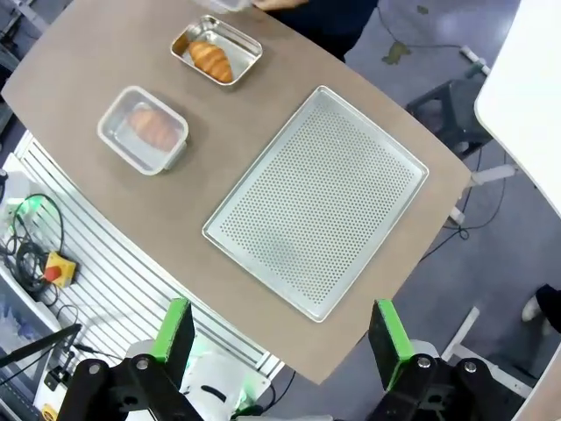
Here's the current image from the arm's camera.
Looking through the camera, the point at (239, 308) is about 62.6 centimeters away.
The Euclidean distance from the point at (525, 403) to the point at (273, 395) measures 120.9 centimeters.
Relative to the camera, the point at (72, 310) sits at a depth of 74.7 centimeters.
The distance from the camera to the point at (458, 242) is 153.5 centimeters.
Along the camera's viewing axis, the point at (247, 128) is 64.4 centimeters out.
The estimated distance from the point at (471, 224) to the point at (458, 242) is 13.2 centimeters.
